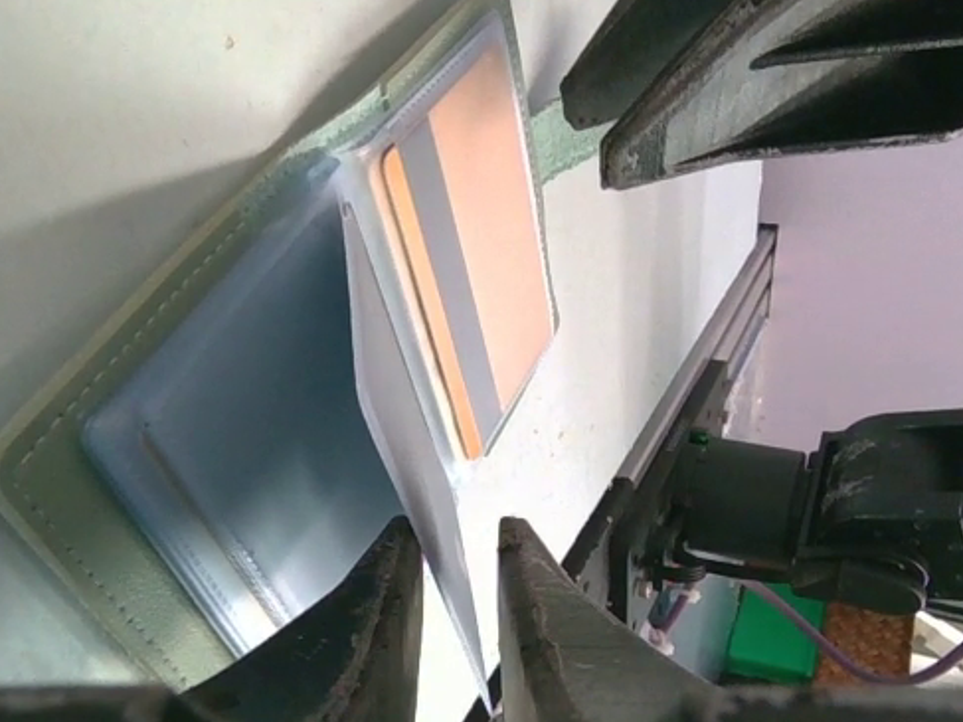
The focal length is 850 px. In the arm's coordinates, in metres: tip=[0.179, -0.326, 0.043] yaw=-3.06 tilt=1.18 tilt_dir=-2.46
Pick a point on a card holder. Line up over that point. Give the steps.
Card holder: at (220, 451)
Where the gripper would land: (330, 507)
Offset right in the image ~ -0.026 m
Offset up in the image ~ 0.020 m
Image right, in the arm's axes = (cos(yaw), sin(yaw)) = (cos(-3.06), sin(-3.06)) = (-0.997, -0.082)
Image up, in the arm's axes = (-sin(yaw), cos(yaw)) = (0.082, -0.997)
Move = offset right * image right + offset up * image up = -0.026 * (-0.997, -0.082) + 0.020 * (0.082, -0.997) = (0.028, -0.018) m
Target = tip + move = (0.179, -0.326) + (0.028, -0.018) = (0.207, -0.344) m
Distance to move = sqrt(0.028**2 + (-0.018)**2) = 0.033 m
Already lined up (within 0.02 m)? 0.033 >= 0.02, so no
